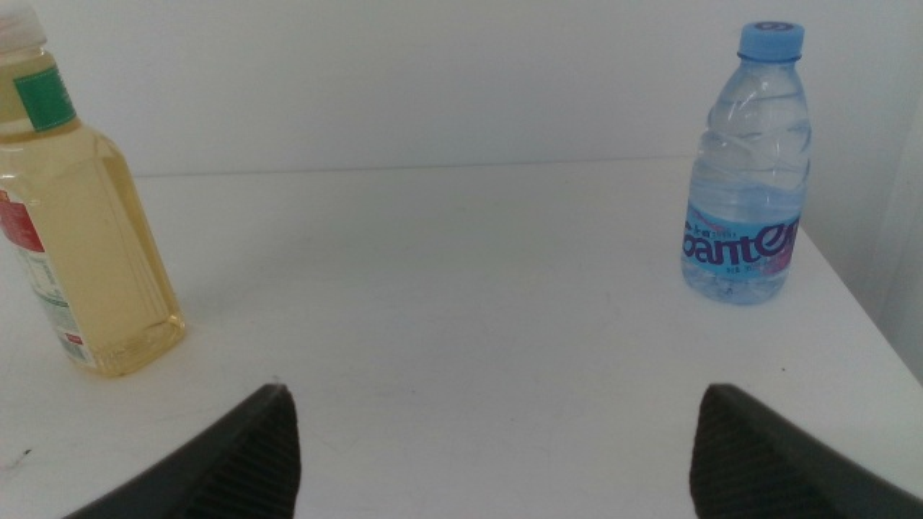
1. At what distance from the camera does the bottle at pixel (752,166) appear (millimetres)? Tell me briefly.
Approximately 364 mm.
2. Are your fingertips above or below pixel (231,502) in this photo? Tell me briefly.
The fingertips appear above pixel (231,502) in the photo.
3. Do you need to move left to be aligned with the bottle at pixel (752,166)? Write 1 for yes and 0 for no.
0
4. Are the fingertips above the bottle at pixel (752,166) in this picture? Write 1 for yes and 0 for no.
0.
